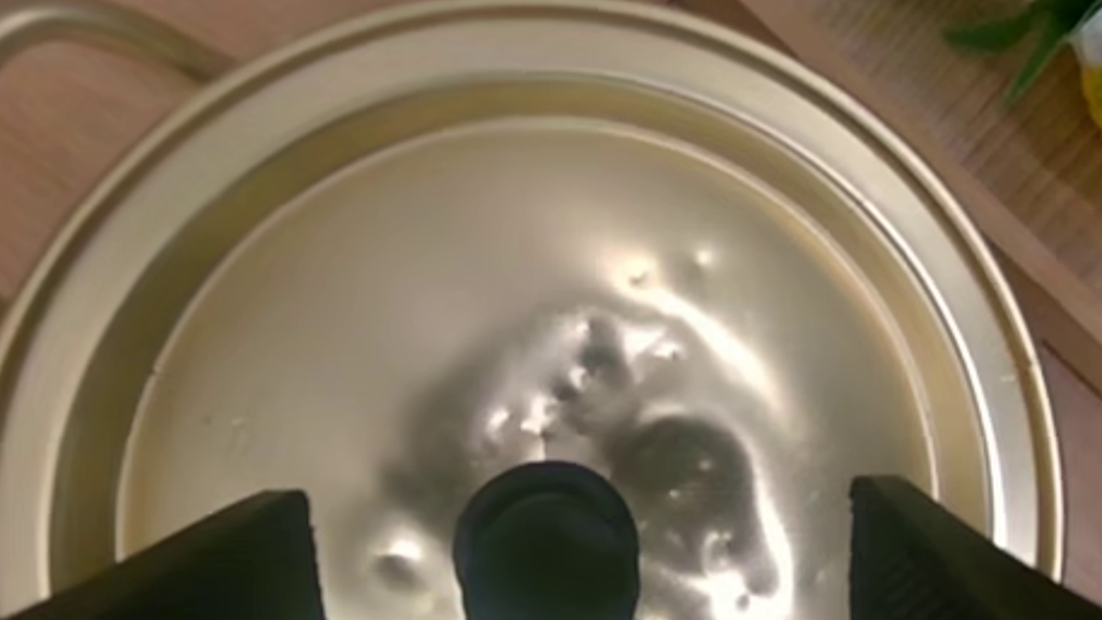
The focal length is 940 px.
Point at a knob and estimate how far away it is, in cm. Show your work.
Location: (546, 568)
Edge pixels: (454, 569), (637, 569)
Size in the image = 637 - 454 = 183 px
Real size ≈ 2.4 cm
Depth = focal length · real size / size in the image = 940 · 2.4 / 183 = 12.3 cm
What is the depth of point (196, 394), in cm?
14.1
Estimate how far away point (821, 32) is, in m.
0.206
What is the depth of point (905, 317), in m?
0.159
